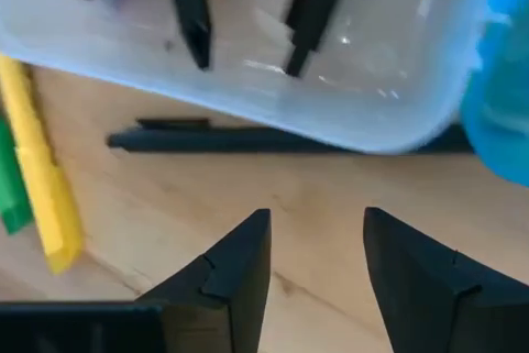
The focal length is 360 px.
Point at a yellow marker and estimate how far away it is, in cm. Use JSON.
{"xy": [54, 207], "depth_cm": 15.2}
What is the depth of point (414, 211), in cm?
12.9
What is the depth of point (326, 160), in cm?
12.9
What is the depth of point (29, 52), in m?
0.13
